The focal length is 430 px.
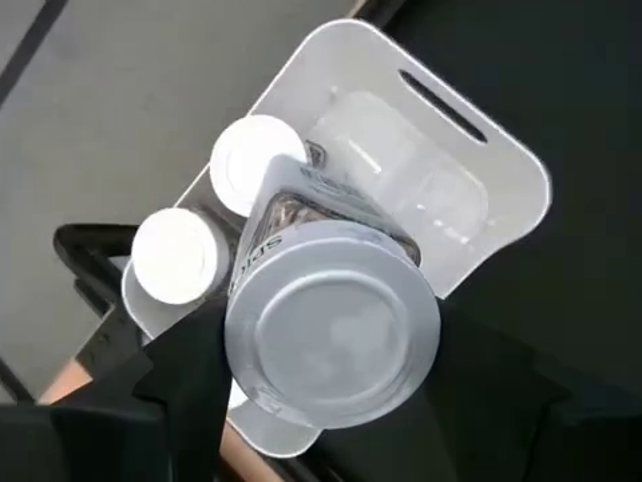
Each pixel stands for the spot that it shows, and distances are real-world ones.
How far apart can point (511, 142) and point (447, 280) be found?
0.295 ft

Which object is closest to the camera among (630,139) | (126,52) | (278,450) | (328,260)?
(328,260)

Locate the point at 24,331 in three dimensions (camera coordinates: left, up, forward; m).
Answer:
(0.975, -0.297, 1.343)

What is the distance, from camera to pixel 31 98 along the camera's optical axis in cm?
130.4

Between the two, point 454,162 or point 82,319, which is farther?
point 82,319

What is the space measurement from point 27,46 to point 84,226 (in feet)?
4.540

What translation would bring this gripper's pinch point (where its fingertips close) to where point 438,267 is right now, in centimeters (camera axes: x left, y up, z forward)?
(-6.9, 0.4, 16.2)

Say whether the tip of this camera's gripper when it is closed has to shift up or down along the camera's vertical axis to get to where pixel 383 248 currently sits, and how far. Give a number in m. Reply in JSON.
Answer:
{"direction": "up", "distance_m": 0.019}

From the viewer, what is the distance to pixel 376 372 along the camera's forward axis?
0.090m

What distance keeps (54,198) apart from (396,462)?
1.380 meters

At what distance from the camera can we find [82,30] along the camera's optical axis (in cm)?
125.9

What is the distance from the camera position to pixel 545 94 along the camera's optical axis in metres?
0.263

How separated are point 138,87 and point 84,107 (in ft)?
0.636

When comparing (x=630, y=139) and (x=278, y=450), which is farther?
(x=630, y=139)

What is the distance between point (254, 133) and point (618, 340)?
23.7cm

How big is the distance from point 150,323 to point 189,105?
43.27 inches

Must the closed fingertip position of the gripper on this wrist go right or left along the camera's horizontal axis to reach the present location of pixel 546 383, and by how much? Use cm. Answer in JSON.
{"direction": "right", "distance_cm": 3.1}

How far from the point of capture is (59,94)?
50.56 inches

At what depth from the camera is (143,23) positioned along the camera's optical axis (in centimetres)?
121.9

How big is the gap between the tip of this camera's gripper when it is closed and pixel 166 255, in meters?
0.108

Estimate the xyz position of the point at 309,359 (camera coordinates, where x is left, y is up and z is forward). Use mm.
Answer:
(2, -24, 88)

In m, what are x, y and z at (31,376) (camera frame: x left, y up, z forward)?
(0.954, -0.448, 1.345)

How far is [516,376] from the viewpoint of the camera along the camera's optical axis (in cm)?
7.0

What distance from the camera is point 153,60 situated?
1218mm

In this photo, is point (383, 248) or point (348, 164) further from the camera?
point (348, 164)

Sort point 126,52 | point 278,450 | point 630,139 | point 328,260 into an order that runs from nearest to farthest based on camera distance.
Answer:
point 328,260, point 278,450, point 630,139, point 126,52

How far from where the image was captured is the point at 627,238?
0.258 metres
